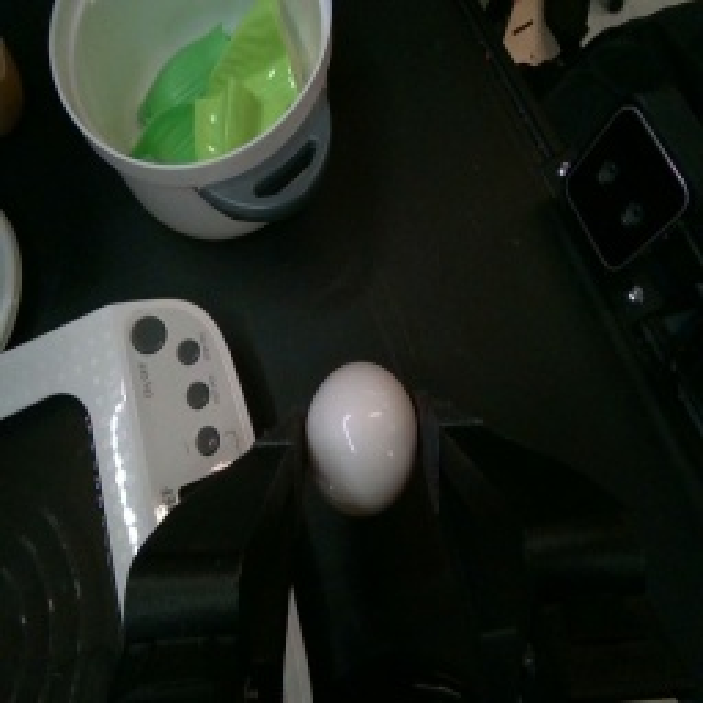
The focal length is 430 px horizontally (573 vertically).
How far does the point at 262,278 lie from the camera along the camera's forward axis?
0.678 feet

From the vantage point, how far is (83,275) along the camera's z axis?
0.206 meters

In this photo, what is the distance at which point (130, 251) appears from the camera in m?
0.209

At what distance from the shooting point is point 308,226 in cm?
21.3

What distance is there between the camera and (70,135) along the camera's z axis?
224 mm

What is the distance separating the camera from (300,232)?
212mm

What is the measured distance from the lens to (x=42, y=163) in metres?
0.220
